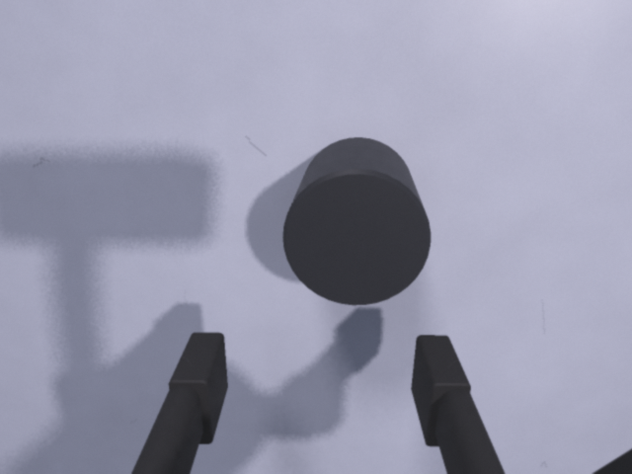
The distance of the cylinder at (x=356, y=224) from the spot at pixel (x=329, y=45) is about 3 inches.
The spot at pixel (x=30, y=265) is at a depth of 8 inches.
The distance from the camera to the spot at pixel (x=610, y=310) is 8 inches.
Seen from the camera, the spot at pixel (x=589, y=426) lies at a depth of 8 inches.
